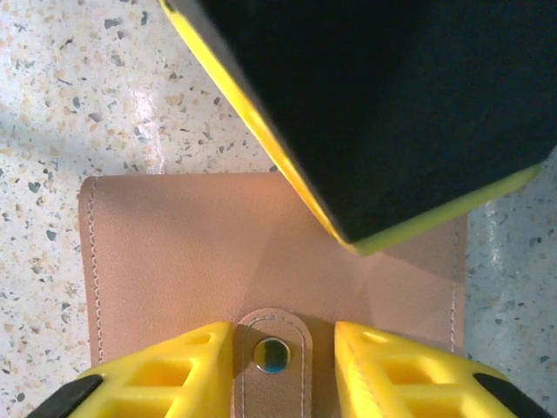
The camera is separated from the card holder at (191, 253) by 90 millimeters.
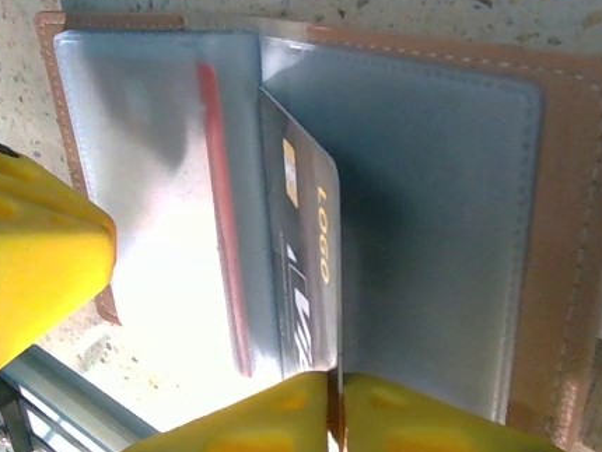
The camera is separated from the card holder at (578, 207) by 88 millimeters.
